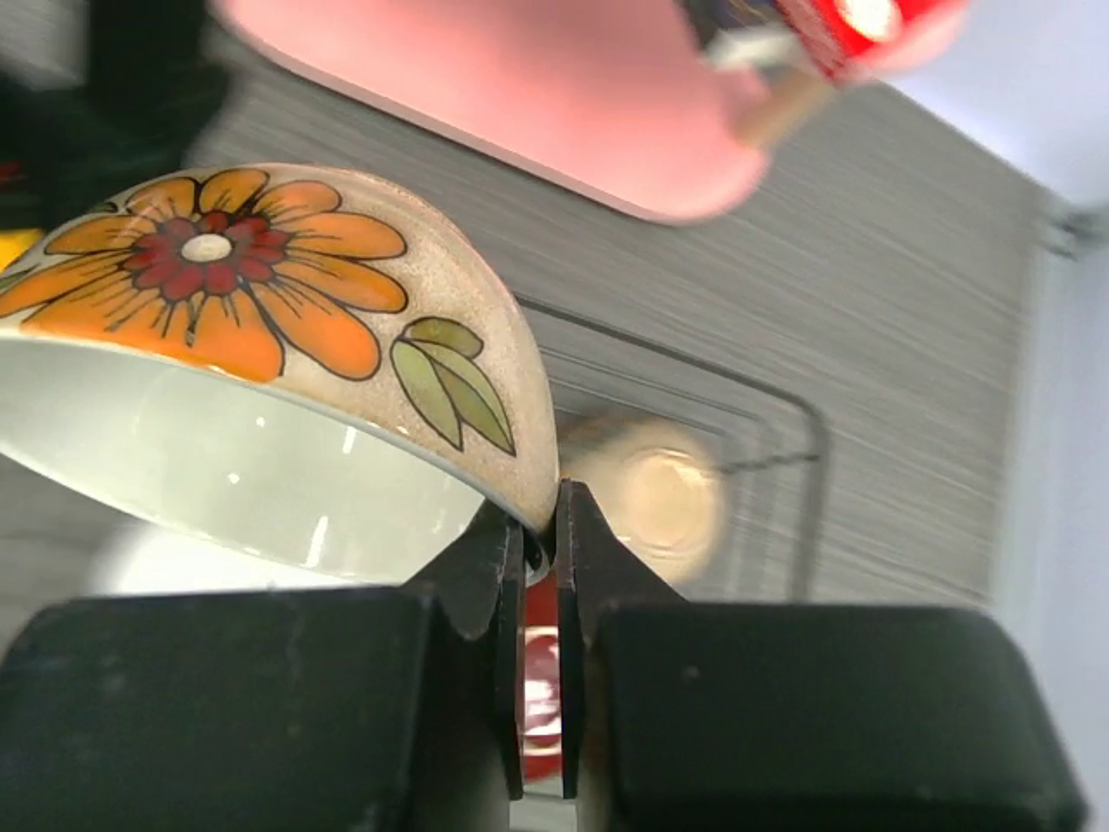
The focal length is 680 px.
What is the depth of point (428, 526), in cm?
17.5
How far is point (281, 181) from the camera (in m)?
0.115
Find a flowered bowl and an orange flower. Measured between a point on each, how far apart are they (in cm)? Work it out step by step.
Flowered bowl: at (267, 359), depth ≈ 8.7 cm
Orange flower: at (220, 273), depth ≈ 9.5 cm
Difference in the image plane ≈ 1.6 cm
Depth difference = 9.5 - 8.7 = 0.8 cm
Distance = √(difference in the image plane² + depth difference²) = √(1.6² + 0.8²) = 1.8 cm
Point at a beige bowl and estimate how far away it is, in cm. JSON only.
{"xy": [652, 477], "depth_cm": 36.6}
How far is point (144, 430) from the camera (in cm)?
15.9
